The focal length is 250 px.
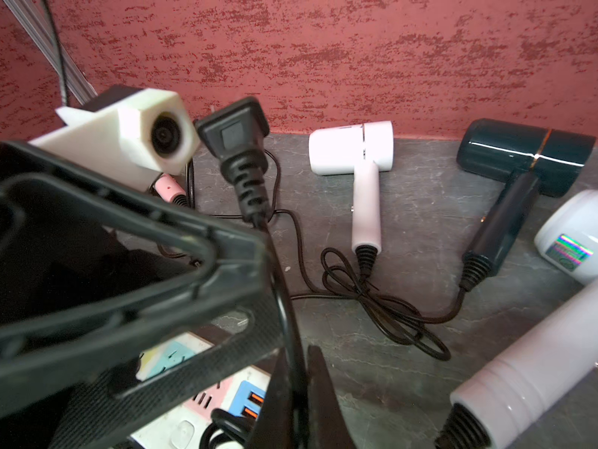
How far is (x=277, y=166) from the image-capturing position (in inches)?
17.36

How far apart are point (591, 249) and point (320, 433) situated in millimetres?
278

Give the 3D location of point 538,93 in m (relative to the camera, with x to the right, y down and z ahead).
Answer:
(0.338, -0.171, 0.346)

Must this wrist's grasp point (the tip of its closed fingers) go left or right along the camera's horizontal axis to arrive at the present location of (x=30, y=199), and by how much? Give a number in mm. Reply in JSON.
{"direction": "left", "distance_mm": 70}

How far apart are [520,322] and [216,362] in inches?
10.76

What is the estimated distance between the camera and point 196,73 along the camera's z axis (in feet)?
1.724

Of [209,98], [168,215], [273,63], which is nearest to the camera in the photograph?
[168,215]

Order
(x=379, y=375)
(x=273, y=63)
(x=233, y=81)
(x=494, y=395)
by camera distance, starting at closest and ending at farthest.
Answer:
(x=494, y=395), (x=379, y=375), (x=273, y=63), (x=233, y=81)

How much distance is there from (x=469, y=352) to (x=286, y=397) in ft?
0.730

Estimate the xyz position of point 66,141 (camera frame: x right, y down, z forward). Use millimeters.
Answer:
(-92, -31, 100)

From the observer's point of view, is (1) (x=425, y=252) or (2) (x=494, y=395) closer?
(2) (x=494, y=395)

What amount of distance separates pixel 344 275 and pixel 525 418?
17.0 cm

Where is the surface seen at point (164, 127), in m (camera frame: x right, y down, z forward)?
(-0.068, -0.046, 0.129)

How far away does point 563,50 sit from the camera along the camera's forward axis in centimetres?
30.8

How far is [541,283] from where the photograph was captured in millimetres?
244

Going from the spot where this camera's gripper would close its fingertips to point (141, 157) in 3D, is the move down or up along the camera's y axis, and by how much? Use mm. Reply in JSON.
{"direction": "up", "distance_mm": 79}

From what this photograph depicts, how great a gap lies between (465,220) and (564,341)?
0.156 metres

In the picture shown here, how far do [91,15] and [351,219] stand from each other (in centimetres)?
66.9

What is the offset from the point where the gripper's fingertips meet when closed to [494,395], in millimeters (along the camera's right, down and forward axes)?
(114, 46, 54)

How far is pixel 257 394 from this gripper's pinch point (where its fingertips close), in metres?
0.136

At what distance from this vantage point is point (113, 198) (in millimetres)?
68

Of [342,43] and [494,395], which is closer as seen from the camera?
[494,395]

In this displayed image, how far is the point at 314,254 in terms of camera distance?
1.032 ft

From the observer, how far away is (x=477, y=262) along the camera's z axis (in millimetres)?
243

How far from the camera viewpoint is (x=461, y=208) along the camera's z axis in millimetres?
318

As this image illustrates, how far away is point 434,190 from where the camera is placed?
0.346 meters

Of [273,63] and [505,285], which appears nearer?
[505,285]
